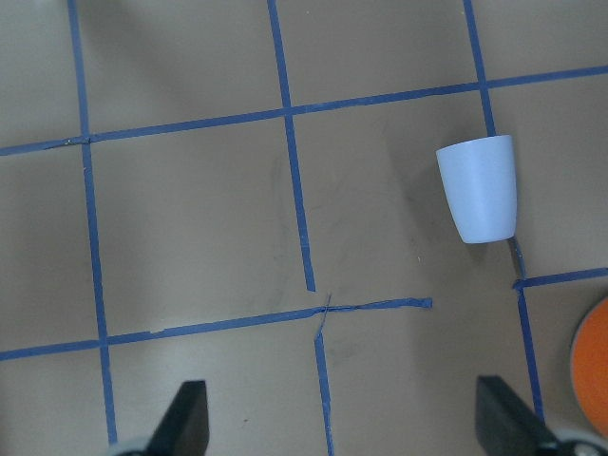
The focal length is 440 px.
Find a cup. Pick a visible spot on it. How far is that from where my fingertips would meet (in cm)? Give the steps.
Where the fingertips would meet: at (338, 388), depth ≈ 16.0 cm
Cup: at (478, 166), depth ≈ 45.1 cm
Forward = object depth - fingertip depth = 45.1 - 16.0 = 29.1 cm
Right of the fingertips ≈ 16.5 cm
Down from the fingertips ≈ -12.2 cm
Distance = √(forward² + right² + down²) = √(29.1² + 16.5² + (-12.2)²) = 35.6 cm
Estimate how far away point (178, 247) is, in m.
0.513
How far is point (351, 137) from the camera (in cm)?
52.3
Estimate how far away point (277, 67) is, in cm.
53.0
